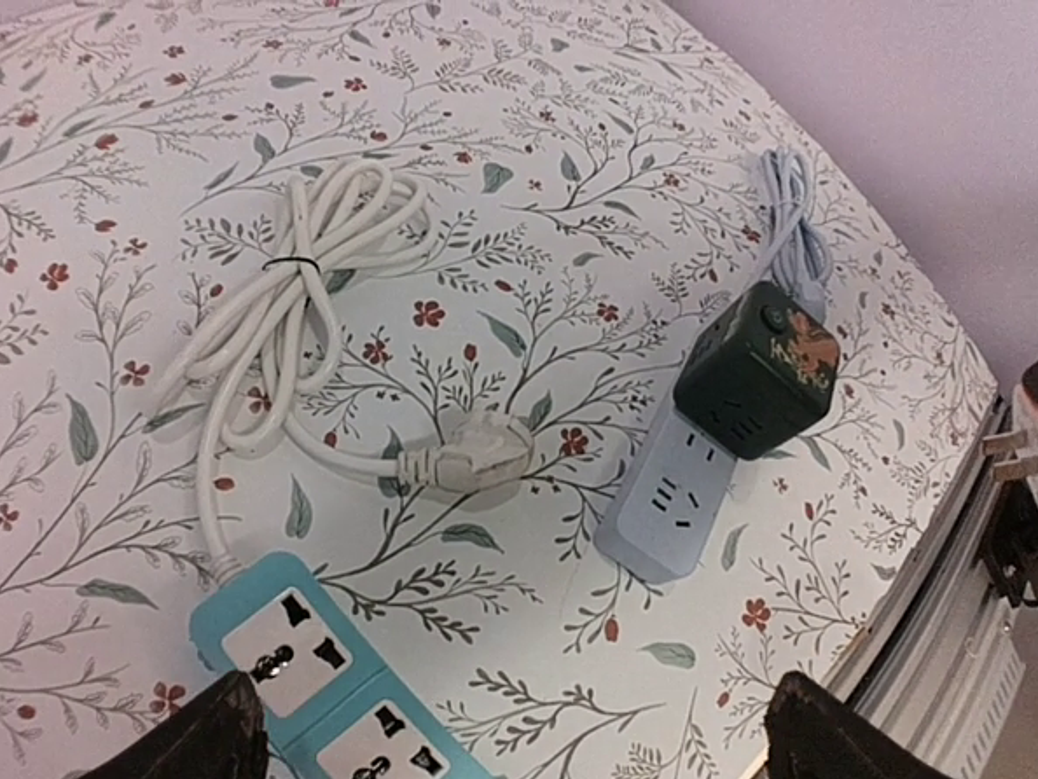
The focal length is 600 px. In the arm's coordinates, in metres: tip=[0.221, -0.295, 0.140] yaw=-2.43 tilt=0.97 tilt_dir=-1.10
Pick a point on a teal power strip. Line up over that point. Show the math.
Teal power strip: pixel (334, 716)
Spot straight below the gripper: (408, 707)
Error right in the picture ≈ -0.025 m
Error up in the picture ≈ -0.005 m
Picture right, in the arm's axes = (cos(yaw), sin(yaw)) = (cos(-2.43), sin(-2.43)) = (-0.757, -0.653)
Picture up, in the arm's axes = (-sin(yaw), cos(yaw)) = (0.653, -0.757)
Move = error right × picture right + error up × picture up = -0.025 × (-0.757, -0.653) + (-0.005) × (0.653, -0.757) = (0.016, 0.020) m
New position = tip + move = (0.221, -0.295) + (0.016, 0.020) = (0.237, -0.275) m
Length of the move = √(0.016² + 0.020²) = 0.026 m
Lined up before moving (within 0.02 m)? 0.026 ≥ 0.02, so no
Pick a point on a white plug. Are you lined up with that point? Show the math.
White plug: pixel (472, 458)
Spot straight below the gripper: (408, 707)
Error right in the picture ≈ 0.020 m
Error up in the picture ≈ 0.096 m
Picture right, in the arm's axes = (cos(yaw), sin(yaw)) = (cos(-2.43), sin(-2.43)) = (-0.757, -0.653)
Picture up, in the arm's axes = (-sin(yaw), cos(yaw)) = (0.653, -0.757)
Move = error right × picture right + error up × picture up = 0.020 × (-0.757, -0.653) + 0.096 × (0.653, -0.757) = (0.048, -0.086) m
New position = tip + move = (0.221, -0.295) + (0.048, -0.086) = (0.269, -0.381) m
Length of the move = √(0.048² + (-0.086)²) = 0.098 m
Lined up (within 0.02 m)? 0.098 ≥ 0.02, so no
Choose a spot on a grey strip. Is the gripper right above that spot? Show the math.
Grey strip: pixel (671, 503)
Spot straight below the gripper: (408, 707)
Error right in the picture ≈ 0.112 m
Error up in the picture ≈ 0.088 m
Picture right, in the arm's axes = (cos(yaw), sin(yaw)) = (cos(-2.43), sin(-2.43)) = (-0.757, -0.653)
Picture up, in the arm's axes = (-sin(yaw), cos(yaw)) = (0.653, -0.757)
Move = error right × picture right + error up × picture up = 0.112 × (-0.757, -0.653) + 0.088 × (0.653, -0.757) = (-0.027, -0.140) m
New position = tip + move = (0.221, -0.295) + (-0.027, -0.140) = (0.194, -0.435) m
Length of the move = √((-0.027)² + (-0.140)²) = 0.143 m
Lined up (within 0.02 m)? 0.143 ≥ 0.02, so no
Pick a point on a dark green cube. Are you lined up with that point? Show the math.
Dark green cube: pixel (761, 369)
Spot straight below the gripper: (408, 707)
Error right in the picture ≈ 0.128 m
Error up in the picture ≈ 0.130 m
Picture right, in the arm's axes = (cos(yaw), sin(yaw)) = (cos(-2.43), sin(-2.43)) = (-0.757, -0.653)
Picture up, in the arm's axes = (-sin(yaw), cos(yaw)) = (0.653, -0.757)
Move = error right × picture right + error up × picture up = 0.128 × (-0.757, -0.653) + 0.130 × (0.653, -0.757) = (-0.012, -0.182) m
New position = tip + move = (0.221, -0.295) + (-0.012, -0.182) = (0.209, -0.477) m
Length of the move = √((-0.012)² + (-0.182)²) = 0.182 m
Lined up (within 0.02 m)? 0.182 ≥ 0.02, so no
